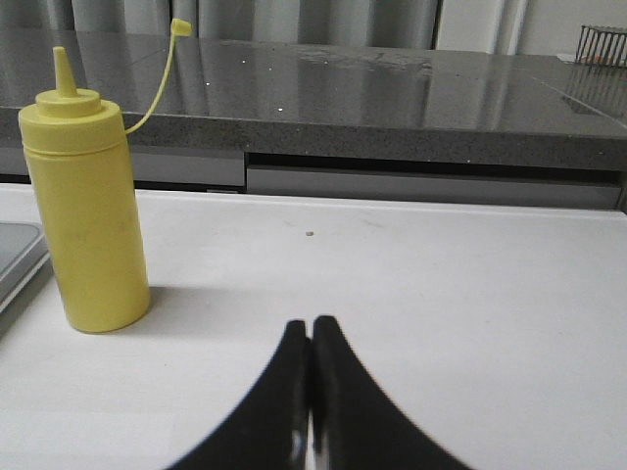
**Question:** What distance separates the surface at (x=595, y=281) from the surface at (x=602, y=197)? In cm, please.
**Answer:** 18.5cm.

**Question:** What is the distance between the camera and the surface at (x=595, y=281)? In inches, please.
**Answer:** 18.1in.

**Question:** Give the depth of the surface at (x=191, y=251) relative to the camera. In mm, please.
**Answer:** 479mm.

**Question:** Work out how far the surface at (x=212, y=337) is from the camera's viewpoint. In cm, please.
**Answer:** 37.1cm.

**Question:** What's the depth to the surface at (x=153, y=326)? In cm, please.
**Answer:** 37.8cm.

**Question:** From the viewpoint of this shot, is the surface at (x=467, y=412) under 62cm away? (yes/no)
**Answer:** Yes.

